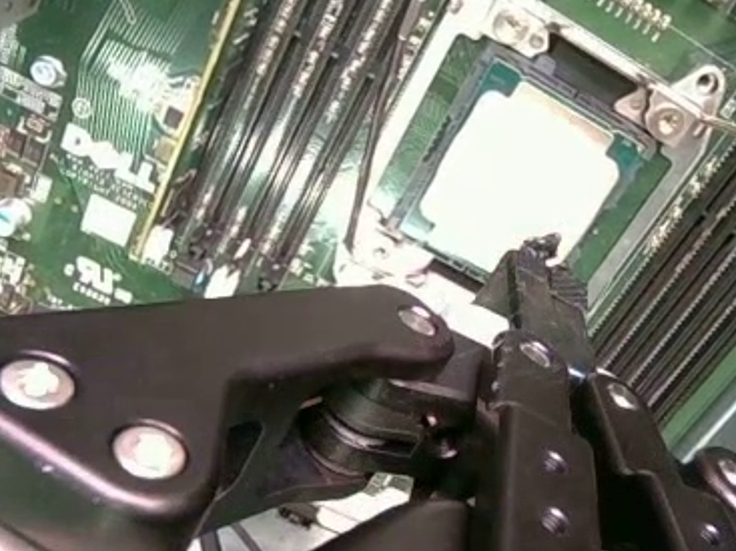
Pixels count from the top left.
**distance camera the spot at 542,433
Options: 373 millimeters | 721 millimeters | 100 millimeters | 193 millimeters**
100 millimeters

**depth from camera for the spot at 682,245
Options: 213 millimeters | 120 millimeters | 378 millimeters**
213 millimeters

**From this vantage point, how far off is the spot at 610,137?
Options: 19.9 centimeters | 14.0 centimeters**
19.9 centimeters

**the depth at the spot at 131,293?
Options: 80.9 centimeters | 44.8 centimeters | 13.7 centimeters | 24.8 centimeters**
24.8 centimeters

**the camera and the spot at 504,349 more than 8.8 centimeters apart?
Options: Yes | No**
Yes

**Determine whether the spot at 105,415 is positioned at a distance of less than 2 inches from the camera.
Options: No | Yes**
No

